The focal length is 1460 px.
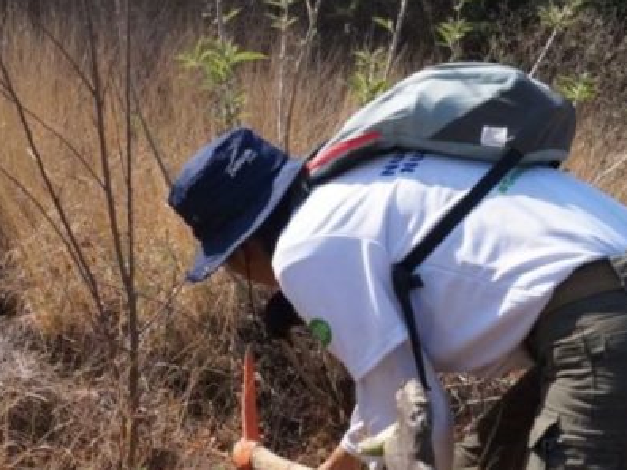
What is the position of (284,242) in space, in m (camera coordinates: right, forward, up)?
(-0.05, 2.52, -0.01)

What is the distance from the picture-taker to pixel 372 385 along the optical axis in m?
2.48

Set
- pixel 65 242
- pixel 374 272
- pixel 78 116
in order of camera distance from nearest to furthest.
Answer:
pixel 374 272, pixel 65 242, pixel 78 116

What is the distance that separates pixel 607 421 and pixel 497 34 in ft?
23.2

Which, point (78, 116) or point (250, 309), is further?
point (78, 116)

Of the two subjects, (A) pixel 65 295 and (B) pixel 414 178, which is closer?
(B) pixel 414 178

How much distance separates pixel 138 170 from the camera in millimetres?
4779

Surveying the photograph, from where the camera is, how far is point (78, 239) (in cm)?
444

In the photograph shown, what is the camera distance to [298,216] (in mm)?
2570

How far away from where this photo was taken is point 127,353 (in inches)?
154

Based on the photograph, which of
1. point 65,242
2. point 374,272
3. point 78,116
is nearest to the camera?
point 374,272

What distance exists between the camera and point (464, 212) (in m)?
2.54

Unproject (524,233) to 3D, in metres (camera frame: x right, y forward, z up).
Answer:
(0.36, 2.53, 0.00)

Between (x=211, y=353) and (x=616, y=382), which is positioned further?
(x=211, y=353)

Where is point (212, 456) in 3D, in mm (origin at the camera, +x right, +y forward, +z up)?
(-259, 3728, -572)

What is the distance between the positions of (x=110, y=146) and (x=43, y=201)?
1.09 feet

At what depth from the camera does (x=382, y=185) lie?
8.48 ft

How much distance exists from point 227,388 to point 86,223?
2.52 feet

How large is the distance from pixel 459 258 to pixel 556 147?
349 mm

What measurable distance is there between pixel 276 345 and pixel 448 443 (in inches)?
62.3

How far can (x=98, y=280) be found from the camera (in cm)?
426

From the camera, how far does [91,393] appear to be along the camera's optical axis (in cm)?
386

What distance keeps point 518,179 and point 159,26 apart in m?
4.75
